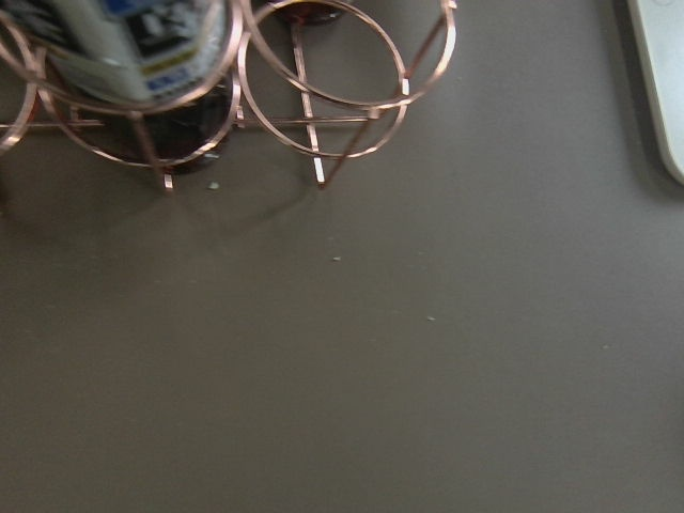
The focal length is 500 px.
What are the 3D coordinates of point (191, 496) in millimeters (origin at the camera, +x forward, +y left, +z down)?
(279, 85, 133)

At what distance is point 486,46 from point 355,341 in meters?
0.231

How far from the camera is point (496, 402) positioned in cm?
32.1

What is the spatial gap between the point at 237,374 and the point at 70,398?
91 millimetres

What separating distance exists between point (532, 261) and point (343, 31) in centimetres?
20.3

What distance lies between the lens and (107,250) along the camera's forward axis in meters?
0.288

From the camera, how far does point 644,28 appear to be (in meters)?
0.384

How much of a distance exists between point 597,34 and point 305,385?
0.339 m

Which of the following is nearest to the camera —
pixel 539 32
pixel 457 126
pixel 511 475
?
pixel 511 475

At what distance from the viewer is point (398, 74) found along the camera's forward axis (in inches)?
13.43

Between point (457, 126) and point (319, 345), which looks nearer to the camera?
point (319, 345)

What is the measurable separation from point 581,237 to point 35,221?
351 mm

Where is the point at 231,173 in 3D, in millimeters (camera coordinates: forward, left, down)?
(308, 69, -53)

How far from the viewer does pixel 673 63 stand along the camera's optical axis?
1.268ft

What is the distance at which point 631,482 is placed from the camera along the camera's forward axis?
33.0 cm

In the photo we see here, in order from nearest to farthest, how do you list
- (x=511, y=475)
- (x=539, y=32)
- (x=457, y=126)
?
(x=511, y=475) → (x=457, y=126) → (x=539, y=32)

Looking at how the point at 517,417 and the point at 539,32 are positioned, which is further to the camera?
the point at 539,32

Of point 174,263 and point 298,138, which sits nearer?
point 174,263

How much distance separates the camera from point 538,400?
0.327m

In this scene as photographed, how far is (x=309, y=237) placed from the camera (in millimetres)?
313

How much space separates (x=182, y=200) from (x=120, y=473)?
15.9 centimetres

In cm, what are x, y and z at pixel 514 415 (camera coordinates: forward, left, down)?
(32.2, -11.1, 10.1)

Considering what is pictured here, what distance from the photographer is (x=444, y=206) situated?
0.334 m
